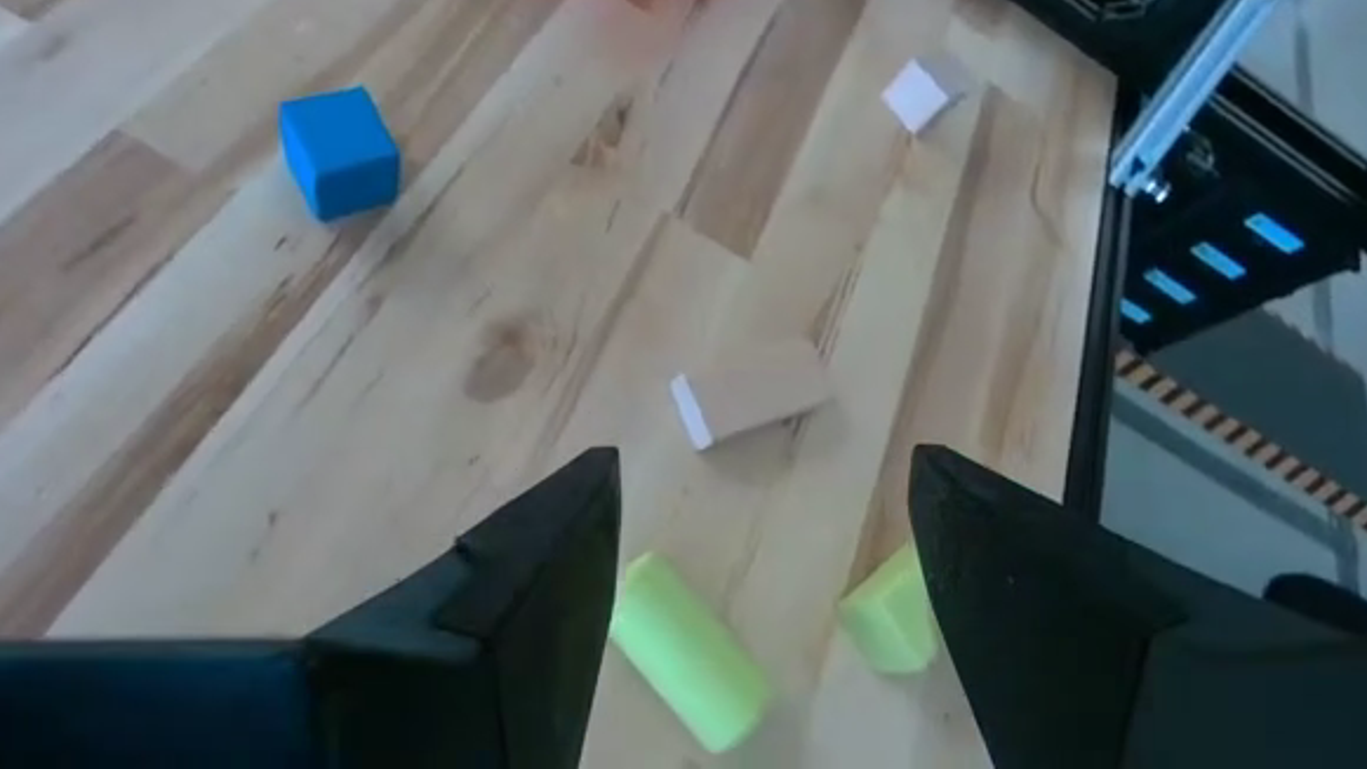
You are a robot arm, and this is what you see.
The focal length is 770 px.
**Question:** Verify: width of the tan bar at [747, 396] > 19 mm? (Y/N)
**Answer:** Y

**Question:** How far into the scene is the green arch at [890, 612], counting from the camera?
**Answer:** 26.8 cm

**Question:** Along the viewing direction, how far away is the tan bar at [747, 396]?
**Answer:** 29.8 cm

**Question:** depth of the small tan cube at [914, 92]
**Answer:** 40.6 cm

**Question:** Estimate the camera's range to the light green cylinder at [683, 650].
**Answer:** 24.2 cm

